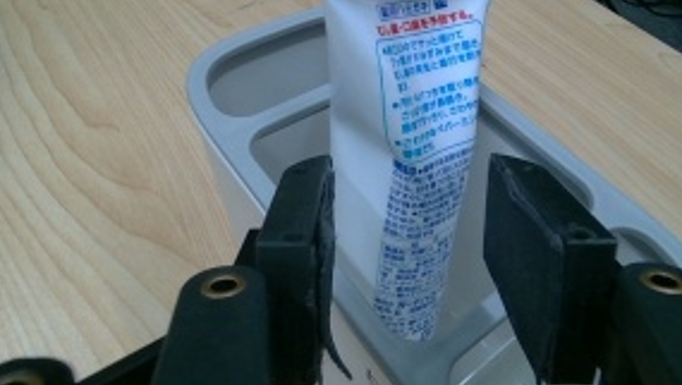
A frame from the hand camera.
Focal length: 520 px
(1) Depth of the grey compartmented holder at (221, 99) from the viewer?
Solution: Approx. 6.2 inches.
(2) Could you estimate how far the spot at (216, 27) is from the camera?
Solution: Approx. 13.7 inches.
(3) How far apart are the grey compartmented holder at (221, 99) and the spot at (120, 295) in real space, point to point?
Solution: Approx. 4.9 inches.
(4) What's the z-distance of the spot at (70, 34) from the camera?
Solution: Approx. 13.4 inches.
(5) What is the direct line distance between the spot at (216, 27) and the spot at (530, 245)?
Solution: Approx. 12.4 inches.
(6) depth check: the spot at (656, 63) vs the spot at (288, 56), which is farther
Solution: The spot at (656, 63).
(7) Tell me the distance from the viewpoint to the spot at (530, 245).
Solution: Approx. 3.1 inches.
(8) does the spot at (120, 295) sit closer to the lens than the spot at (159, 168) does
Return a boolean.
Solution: True
